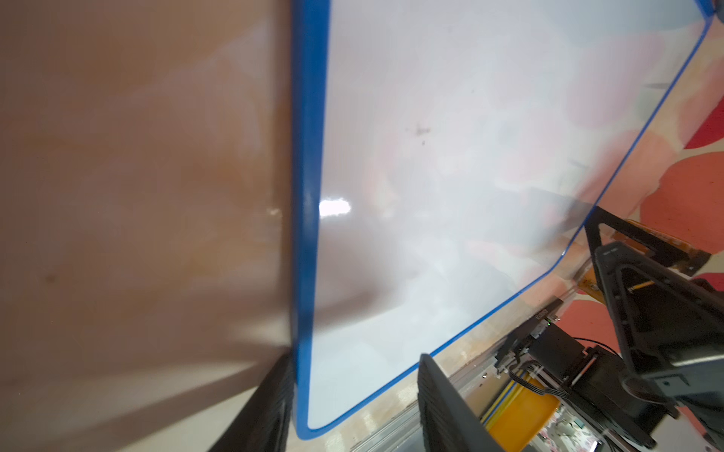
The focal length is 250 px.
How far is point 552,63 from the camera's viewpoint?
0.086 metres

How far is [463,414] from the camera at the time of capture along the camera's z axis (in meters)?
0.065

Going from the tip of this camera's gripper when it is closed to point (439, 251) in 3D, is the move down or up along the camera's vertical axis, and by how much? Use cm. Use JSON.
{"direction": "up", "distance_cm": 3.8}

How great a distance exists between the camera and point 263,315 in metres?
0.077

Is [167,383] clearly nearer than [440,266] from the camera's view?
Yes

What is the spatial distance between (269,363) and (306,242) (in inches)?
1.96

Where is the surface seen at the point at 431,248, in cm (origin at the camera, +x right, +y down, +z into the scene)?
(3.0, 1.0, 10.3)

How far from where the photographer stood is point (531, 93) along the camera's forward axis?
0.088 metres

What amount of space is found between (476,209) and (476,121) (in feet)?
0.124

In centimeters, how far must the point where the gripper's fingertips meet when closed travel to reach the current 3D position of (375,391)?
8.2

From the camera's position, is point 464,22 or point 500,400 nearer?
point 464,22

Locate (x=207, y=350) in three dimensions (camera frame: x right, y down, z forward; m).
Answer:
(-0.043, 0.034, 0.071)

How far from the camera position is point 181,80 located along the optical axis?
40 millimetres

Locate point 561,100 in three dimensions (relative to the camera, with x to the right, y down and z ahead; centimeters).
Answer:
(8.1, -4.5, 10.1)

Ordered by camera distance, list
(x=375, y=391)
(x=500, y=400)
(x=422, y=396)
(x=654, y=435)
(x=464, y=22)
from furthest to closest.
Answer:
1. (x=500, y=400)
2. (x=654, y=435)
3. (x=375, y=391)
4. (x=422, y=396)
5. (x=464, y=22)

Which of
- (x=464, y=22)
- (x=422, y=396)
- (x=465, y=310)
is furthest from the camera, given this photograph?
(x=465, y=310)

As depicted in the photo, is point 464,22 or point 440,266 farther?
point 440,266

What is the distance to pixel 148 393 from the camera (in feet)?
0.221

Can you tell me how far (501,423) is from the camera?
2.318 ft

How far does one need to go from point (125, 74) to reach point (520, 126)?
11.1 centimetres

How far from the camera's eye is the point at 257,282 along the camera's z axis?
0.070 m

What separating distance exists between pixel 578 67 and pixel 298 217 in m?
0.116

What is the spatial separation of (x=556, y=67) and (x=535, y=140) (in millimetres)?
25

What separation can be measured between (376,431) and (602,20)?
10.20 inches

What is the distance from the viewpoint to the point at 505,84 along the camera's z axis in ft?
0.257

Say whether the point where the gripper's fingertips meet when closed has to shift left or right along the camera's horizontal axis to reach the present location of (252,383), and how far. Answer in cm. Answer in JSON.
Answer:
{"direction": "left", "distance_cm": 3.8}

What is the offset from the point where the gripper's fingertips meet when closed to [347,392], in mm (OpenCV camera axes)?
(-6, 37, 43)
